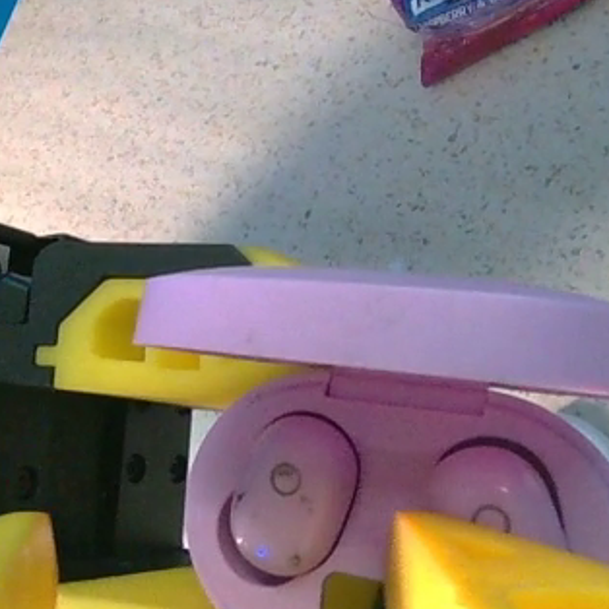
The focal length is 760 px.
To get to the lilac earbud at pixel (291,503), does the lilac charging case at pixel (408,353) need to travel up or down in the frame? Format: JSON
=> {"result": "down"}
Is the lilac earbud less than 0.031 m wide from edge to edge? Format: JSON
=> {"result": true}
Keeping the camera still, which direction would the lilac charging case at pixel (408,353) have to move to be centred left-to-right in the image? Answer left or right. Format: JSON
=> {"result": "left"}
